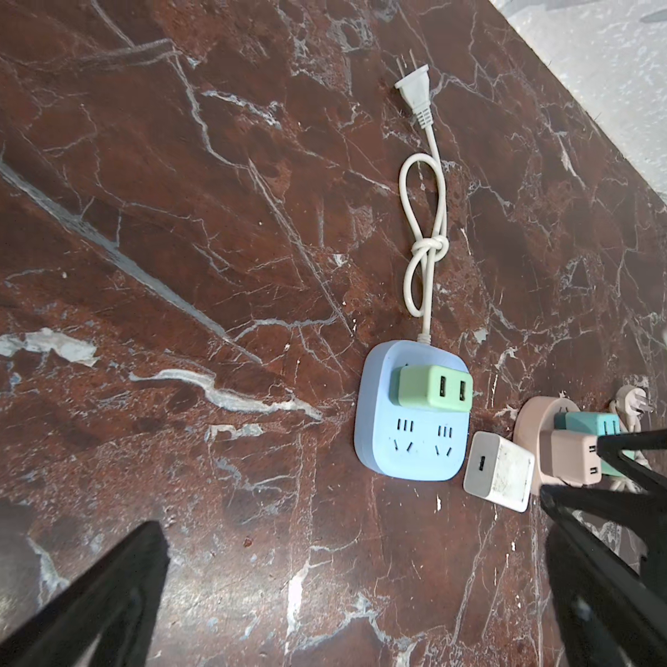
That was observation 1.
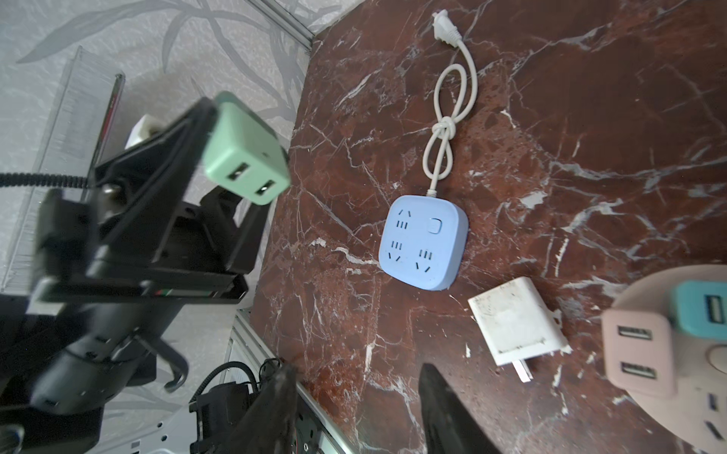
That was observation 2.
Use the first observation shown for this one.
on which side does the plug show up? right
